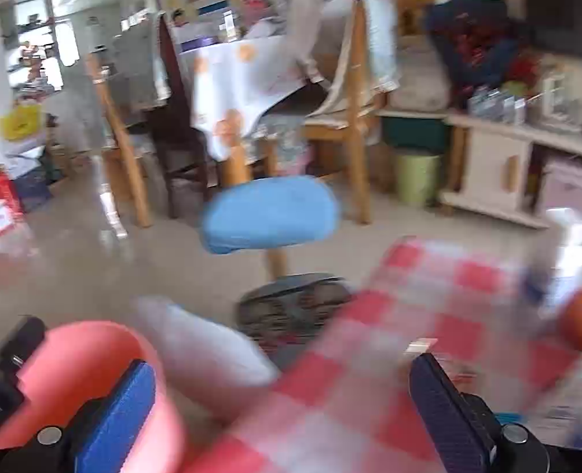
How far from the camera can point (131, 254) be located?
151.8 centimetres

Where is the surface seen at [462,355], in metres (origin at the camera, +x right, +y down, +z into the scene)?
(0.166, 0.111, 0.298)

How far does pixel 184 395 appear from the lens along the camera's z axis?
36.1 cm

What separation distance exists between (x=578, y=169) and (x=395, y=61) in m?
0.807

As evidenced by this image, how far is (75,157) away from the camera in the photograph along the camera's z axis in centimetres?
293.8

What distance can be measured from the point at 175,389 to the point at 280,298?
0.350 meters

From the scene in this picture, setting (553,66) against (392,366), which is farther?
(553,66)

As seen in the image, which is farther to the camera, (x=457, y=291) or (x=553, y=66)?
(x=553, y=66)

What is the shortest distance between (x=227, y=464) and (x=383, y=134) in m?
1.486

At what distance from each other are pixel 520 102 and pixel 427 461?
49.76 inches

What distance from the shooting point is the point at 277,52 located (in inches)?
46.79

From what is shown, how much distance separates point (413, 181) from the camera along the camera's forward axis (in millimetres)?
1475

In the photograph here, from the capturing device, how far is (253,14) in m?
1.246

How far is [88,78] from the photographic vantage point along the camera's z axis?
1261 millimetres

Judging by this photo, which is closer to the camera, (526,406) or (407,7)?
(526,406)

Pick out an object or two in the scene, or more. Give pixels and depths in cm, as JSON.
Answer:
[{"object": "white cushion", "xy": [206, 345], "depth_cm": 33.9}, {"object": "basin", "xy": [76, 364], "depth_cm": 31.1}, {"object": "white bottle", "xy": [559, 258], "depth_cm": 24.3}, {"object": "blue stool", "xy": [270, 223], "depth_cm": 65.8}, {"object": "cartoon stool", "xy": [293, 304], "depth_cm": 67.5}, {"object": "red-checked tablecloth", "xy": [316, 466], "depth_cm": 22.4}]

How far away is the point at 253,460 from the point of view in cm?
23.3

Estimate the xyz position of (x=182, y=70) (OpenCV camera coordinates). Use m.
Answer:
(-0.382, -0.604, 1.138)
